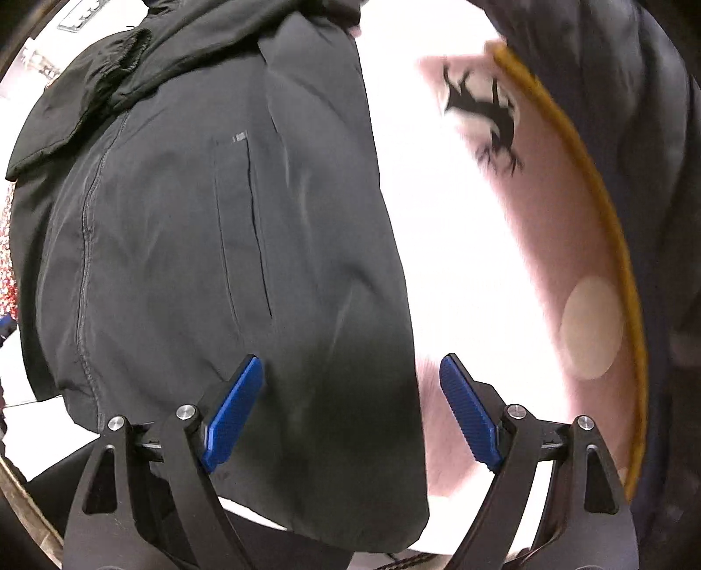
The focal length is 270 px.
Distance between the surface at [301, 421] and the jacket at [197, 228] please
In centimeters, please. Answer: Just about 15.5 cm.
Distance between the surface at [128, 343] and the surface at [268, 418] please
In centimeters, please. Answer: Just about 14.2 cm.
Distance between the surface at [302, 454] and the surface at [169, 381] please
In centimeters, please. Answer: Just about 11.4 cm.
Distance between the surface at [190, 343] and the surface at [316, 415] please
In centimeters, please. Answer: Just about 10.3 cm.
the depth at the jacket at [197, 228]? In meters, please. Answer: That's 0.175 m.
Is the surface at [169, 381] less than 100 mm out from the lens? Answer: no
